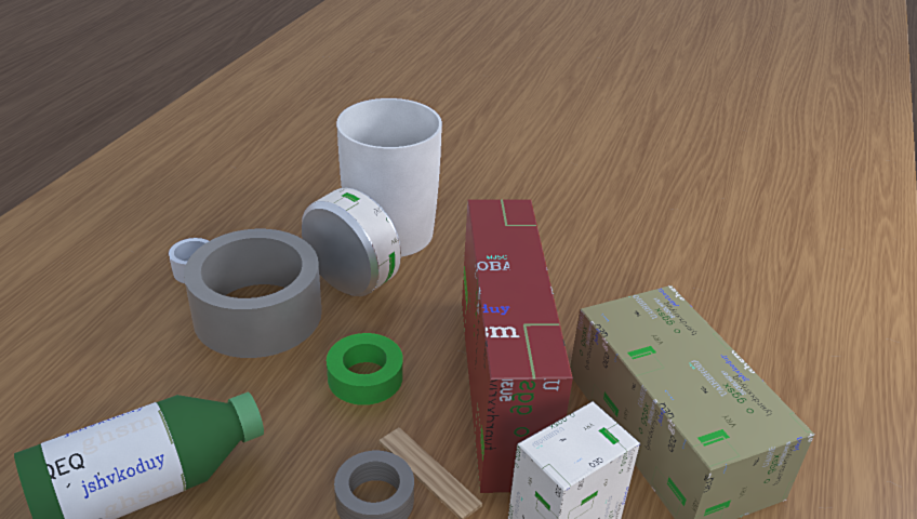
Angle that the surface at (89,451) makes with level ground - 13 degrees
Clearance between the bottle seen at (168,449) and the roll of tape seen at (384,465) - 6cm
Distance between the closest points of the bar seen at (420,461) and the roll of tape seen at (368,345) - 3cm
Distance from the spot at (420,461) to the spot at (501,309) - 12cm
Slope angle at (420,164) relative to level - 89 degrees
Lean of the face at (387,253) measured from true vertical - 13 degrees
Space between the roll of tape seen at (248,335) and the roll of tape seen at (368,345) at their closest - 4cm
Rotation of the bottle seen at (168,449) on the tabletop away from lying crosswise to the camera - 31 degrees
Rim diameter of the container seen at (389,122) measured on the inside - 8cm
